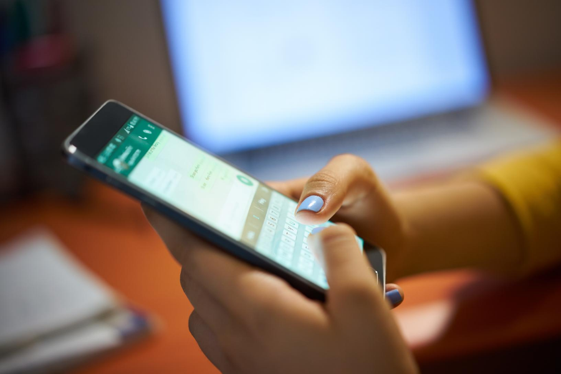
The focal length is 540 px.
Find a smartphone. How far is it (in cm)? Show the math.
Location: (202, 195)
Opposite edges: (82, 125), (384, 285)
Size in pixels = sqrt((384 - 82)**2 + (285 - 125)**2) = 342 px
Real size ~ 13.5 cm
Depth = focal length * real size / size in pixels = 540 * 13.5 / 342 = 21.3 cm
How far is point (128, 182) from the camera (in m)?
0.198
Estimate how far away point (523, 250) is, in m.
0.296
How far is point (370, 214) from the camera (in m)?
0.274
